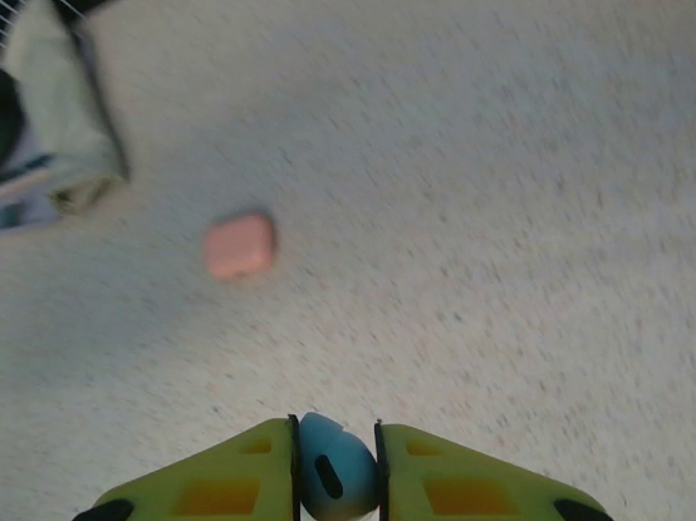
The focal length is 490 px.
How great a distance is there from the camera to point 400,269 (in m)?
0.334

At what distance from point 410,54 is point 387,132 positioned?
6.4 cm

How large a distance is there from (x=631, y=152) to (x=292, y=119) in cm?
24.3

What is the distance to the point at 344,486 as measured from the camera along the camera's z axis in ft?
0.265

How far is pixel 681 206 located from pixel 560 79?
0.359 ft

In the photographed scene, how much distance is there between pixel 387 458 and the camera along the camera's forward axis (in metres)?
0.074

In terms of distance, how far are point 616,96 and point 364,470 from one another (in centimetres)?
31.0

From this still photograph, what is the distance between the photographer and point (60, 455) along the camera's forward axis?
40.7cm

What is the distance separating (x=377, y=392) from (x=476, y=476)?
0.840 feet

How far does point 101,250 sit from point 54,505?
0.220 m

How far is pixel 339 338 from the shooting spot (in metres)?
0.338

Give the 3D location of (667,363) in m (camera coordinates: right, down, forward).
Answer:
(0.171, 0.055, 0.265)

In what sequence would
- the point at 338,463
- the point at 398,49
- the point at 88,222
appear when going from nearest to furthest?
the point at 338,463 → the point at 398,49 → the point at 88,222

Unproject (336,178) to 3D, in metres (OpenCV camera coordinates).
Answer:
(-0.009, -0.061, 0.370)

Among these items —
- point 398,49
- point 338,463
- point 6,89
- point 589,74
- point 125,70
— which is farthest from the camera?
point 6,89

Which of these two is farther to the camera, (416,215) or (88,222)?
(88,222)

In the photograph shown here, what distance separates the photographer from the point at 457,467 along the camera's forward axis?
0.070 metres

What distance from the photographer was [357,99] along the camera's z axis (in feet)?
1.246

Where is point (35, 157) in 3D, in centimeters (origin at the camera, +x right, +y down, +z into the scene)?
(-33.0, -10.9, 50.7)

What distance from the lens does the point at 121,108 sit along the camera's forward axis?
483 mm

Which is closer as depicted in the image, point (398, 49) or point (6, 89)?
point (398, 49)

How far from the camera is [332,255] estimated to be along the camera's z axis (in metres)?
0.356

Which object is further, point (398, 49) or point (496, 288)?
point (398, 49)
